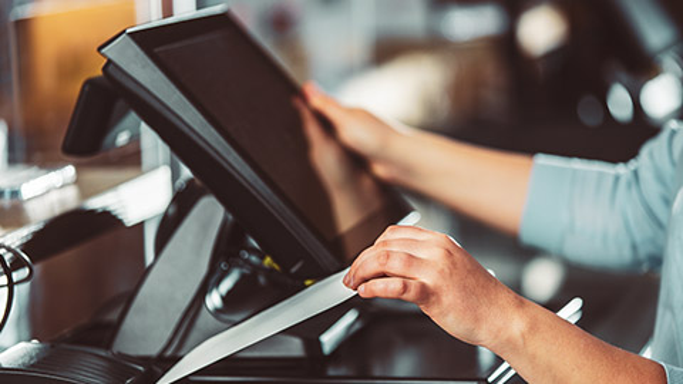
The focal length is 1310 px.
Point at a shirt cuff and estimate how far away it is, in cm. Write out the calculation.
Location: (547, 204)
Opposite edges: (541, 248), (554, 157)
Apparent span = √((554 − 541)² + (248 − 157)²) = 92 px
True span ≈ 10.7 cm
Distance = focal length × true span ÷ apparent span = 1310 × 10.7 ÷ 92 = 152.4 cm
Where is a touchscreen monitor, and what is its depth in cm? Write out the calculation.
Location: (266, 141)
Opposite edges: (161, 27), (366, 243)
Apparent span = √((366 − 161)² + (243 − 27)²) = 298 px
True span ≈ 28.0 cm
Distance = focal length × true span ÷ apparent span = 1310 × 28.0 ÷ 298 = 123.1 cm
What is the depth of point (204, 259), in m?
1.20
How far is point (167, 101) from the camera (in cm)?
108.1
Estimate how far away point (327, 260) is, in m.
1.14
